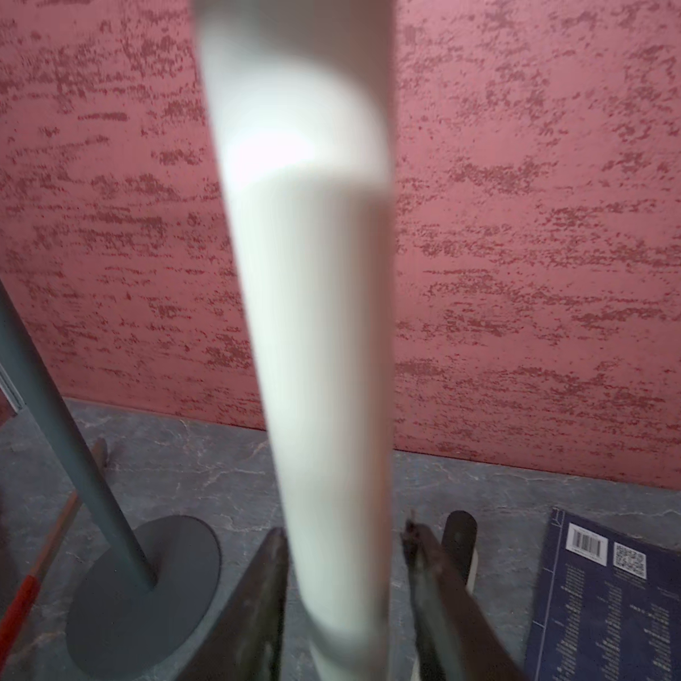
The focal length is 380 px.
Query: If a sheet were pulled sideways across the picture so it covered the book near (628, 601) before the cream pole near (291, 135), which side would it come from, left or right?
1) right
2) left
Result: 1)
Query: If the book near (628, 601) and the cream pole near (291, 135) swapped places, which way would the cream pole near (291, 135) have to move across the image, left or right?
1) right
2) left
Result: 1)
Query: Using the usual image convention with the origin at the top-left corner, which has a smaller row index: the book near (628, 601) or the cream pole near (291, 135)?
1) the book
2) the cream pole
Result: 2)
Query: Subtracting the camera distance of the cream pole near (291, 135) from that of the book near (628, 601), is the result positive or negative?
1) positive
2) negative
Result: 1)
